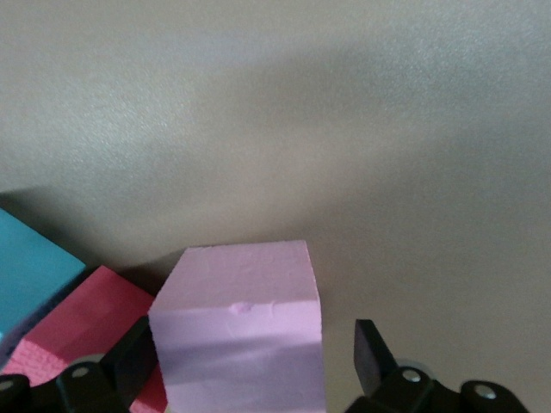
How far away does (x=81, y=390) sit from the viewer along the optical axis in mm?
95

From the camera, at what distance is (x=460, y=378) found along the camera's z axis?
20.4cm

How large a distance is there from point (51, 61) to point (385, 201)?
17.1 centimetres

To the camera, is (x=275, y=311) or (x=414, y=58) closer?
(x=275, y=311)

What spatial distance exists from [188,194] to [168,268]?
44 mm

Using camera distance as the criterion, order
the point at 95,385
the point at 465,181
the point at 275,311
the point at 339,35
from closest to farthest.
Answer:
the point at 95,385
the point at 275,311
the point at 339,35
the point at 465,181

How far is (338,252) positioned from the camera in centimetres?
17.9

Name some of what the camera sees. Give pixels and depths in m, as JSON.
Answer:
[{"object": "pink block", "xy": [242, 332], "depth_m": 0.123}]

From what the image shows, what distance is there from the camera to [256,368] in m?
0.13

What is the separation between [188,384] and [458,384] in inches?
6.72

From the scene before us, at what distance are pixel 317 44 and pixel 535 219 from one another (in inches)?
5.78

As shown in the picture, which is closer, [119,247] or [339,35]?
[339,35]

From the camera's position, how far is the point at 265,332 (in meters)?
0.12

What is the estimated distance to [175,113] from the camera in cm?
15.7

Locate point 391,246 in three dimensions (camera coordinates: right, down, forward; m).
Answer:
(0.061, 0.019, 0.179)

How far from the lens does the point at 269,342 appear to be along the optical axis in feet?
0.41

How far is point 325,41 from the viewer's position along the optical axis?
0.492 ft

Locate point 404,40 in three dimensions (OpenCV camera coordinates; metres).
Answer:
(0.057, -0.077, 0.151)
